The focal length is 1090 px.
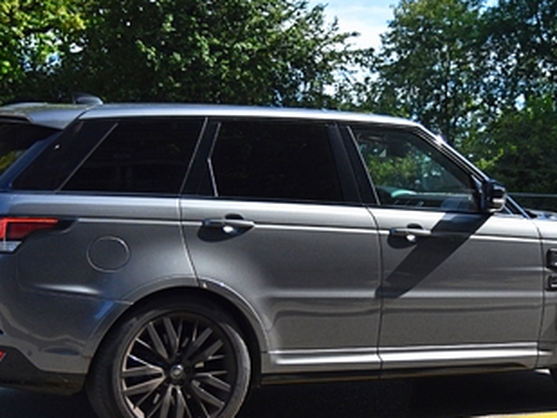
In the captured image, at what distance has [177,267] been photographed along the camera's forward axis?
5.89m

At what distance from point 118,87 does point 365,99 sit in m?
11.2

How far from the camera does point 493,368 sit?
6.91 meters

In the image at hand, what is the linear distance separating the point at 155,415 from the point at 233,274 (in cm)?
86

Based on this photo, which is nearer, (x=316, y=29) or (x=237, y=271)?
(x=237, y=271)

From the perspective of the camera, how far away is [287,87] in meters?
32.1

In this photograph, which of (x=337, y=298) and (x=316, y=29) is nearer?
(x=337, y=298)

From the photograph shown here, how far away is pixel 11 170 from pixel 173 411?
1.55 metres

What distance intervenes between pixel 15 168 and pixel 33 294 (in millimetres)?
718

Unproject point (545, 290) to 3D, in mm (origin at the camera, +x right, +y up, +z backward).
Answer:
(1745, -536, -7046)

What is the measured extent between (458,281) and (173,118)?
6.61 ft

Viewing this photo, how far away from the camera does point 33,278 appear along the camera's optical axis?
5.70 metres

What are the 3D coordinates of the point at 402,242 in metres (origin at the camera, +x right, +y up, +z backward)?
(0.75, -0.20, -6.56)

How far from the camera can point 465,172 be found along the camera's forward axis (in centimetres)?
694

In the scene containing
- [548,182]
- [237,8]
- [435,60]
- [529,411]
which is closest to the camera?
[529,411]

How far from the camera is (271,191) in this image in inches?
249

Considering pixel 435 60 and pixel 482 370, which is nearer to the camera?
pixel 482 370

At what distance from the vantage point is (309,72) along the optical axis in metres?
31.9

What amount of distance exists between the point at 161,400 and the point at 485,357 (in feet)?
7.09

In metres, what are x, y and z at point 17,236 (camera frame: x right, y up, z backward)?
(-1.33, -0.14, -5.72)

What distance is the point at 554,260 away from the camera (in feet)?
23.3

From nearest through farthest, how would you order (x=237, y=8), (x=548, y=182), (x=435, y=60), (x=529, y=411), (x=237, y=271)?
(x=237, y=271) < (x=529, y=411) < (x=548, y=182) < (x=237, y=8) < (x=435, y=60)

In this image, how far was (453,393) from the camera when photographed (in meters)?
7.95
